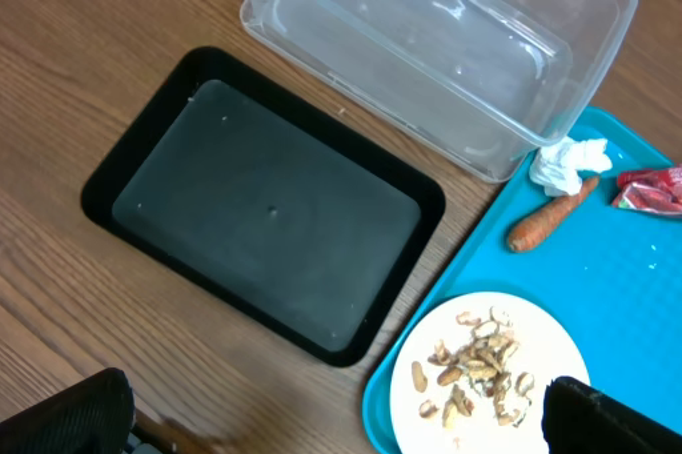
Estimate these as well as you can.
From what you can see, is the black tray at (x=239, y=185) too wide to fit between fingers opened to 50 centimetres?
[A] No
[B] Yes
A
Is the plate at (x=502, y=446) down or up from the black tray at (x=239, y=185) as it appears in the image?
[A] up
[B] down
B
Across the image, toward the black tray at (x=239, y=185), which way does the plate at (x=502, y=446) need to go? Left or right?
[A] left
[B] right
A
